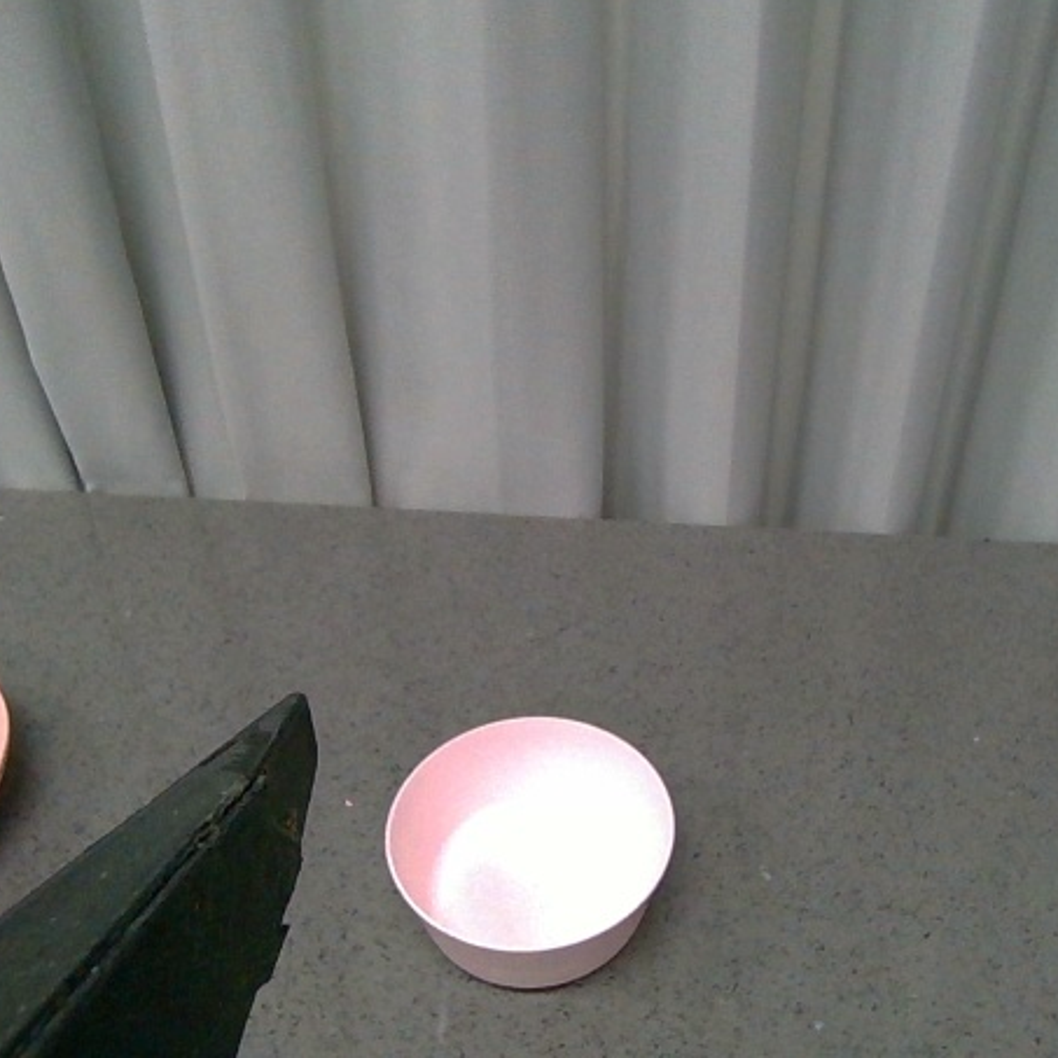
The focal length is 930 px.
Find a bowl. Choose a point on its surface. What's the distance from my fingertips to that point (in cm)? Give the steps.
Where the fingertips would meet: at (674, 717), depth ≈ 10.0 cm
Bowl: at (529, 848), depth ≈ 43.4 cm
Ahead = object depth − fingertip depth = 43.4 − 10.0 = 33.4 cm
Right of the fingertips ≈ -4.2 cm
Down from the fingertips ≈ 13.6 cm
Total distance = √(ahead² + right² + down²) = √(33.4² + (-4.2)² + 13.6²) = 36.3 cm
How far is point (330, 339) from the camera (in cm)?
63.8
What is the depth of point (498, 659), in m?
0.56
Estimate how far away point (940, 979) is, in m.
0.38
